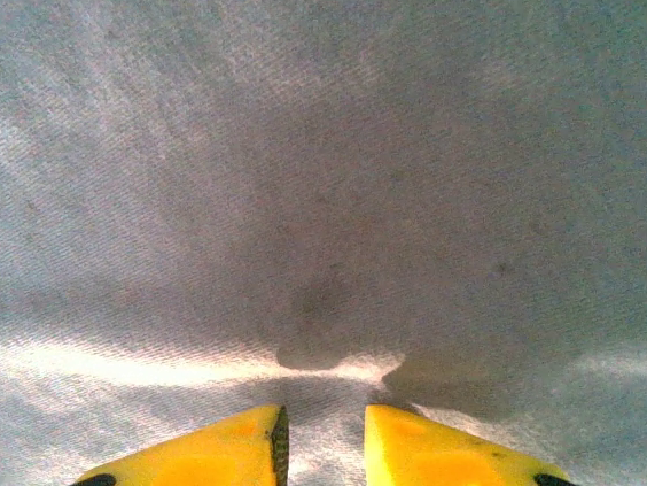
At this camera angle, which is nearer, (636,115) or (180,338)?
(636,115)

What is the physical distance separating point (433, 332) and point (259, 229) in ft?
0.121

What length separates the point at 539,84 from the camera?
0.211ft

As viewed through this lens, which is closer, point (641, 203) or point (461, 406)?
point (641, 203)

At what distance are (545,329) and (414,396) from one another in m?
0.028

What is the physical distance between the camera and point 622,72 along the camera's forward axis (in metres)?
0.062

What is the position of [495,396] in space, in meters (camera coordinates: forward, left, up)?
(0.085, -0.033, -0.030)

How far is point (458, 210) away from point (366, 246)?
16mm

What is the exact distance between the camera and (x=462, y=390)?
86 millimetres

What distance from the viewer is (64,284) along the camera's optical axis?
0.097 metres

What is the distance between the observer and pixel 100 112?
80 mm

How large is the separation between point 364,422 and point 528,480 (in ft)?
0.129

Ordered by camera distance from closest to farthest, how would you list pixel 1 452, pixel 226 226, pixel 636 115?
1. pixel 636 115
2. pixel 226 226
3. pixel 1 452

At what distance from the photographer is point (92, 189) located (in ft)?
0.283

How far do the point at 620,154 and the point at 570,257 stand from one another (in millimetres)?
17

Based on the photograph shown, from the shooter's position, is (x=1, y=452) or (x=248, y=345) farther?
(x=1, y=452)

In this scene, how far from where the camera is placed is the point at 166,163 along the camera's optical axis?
0.081 m

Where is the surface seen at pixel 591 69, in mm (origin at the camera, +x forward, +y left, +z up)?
(62, -37, 24)

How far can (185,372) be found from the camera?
0.326ft

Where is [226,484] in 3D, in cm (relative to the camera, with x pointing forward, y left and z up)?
(6.1, 1.3, -3.4)

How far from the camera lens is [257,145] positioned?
0.076m

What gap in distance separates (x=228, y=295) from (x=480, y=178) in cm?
5.1

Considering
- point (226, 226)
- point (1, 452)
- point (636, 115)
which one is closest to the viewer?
point (636, 115)
